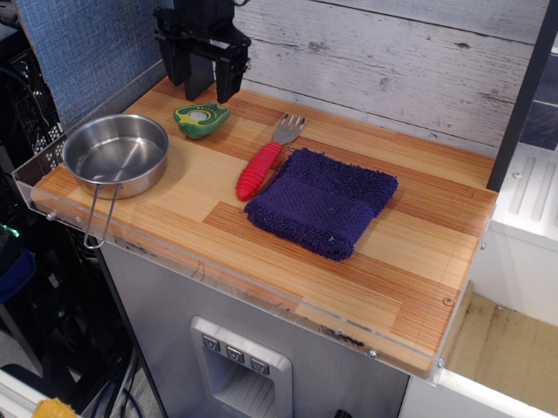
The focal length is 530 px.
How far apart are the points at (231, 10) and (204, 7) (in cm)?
4.3
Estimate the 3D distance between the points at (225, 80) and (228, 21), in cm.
5.5
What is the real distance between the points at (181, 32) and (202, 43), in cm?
2.8
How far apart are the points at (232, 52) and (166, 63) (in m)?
0.08
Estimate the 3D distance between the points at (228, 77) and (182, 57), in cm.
6.7
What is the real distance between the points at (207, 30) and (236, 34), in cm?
2.6
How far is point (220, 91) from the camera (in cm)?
49.7
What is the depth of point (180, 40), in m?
0.49
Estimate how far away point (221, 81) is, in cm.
48.8
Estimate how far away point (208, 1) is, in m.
0.45
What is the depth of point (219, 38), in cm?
46.4
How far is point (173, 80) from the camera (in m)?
0.52
